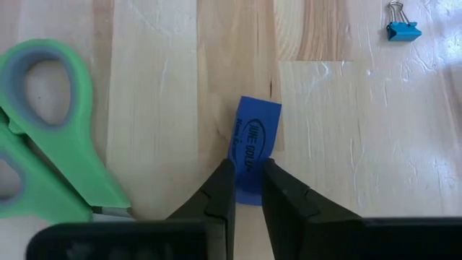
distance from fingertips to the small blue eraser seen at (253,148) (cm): 1.5
